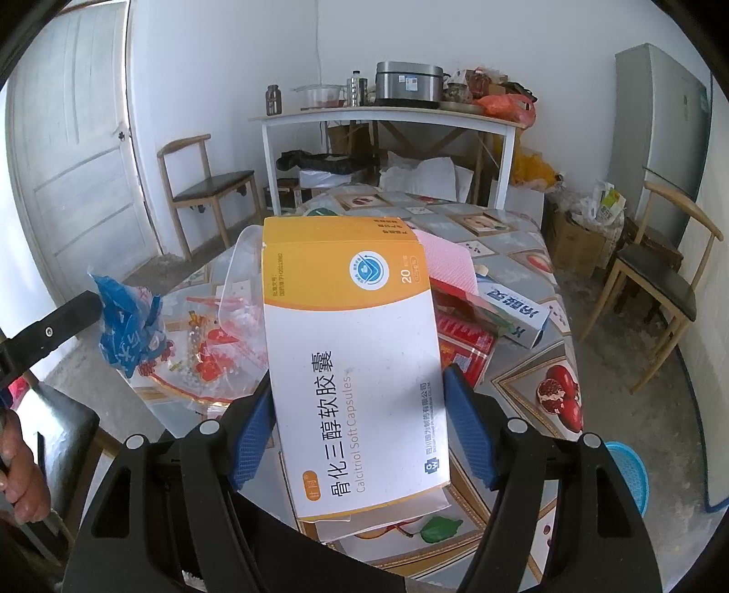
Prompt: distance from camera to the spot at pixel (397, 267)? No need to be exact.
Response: About 12cm

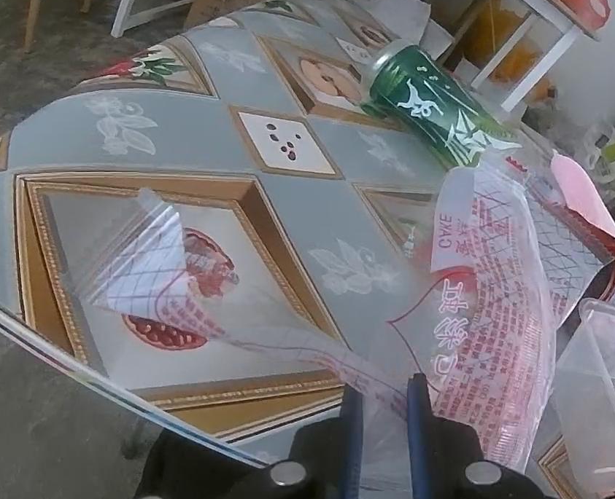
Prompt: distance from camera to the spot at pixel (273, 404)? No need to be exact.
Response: About 17cm

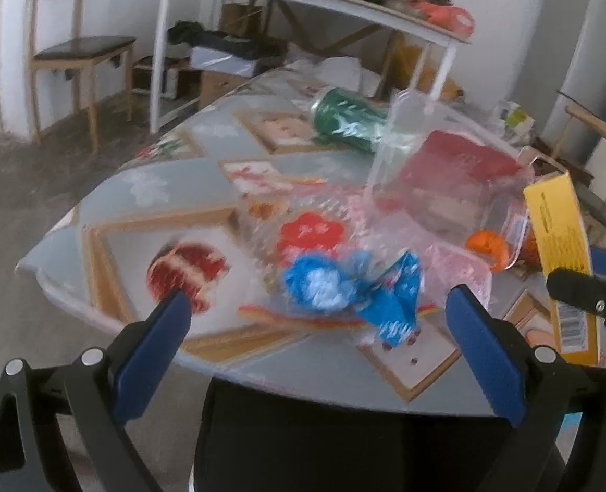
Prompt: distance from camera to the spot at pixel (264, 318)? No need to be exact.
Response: About 17cm

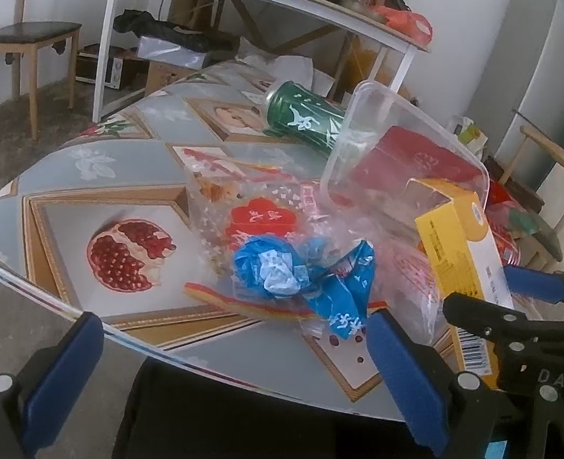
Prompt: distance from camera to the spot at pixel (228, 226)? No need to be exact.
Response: About 23cm

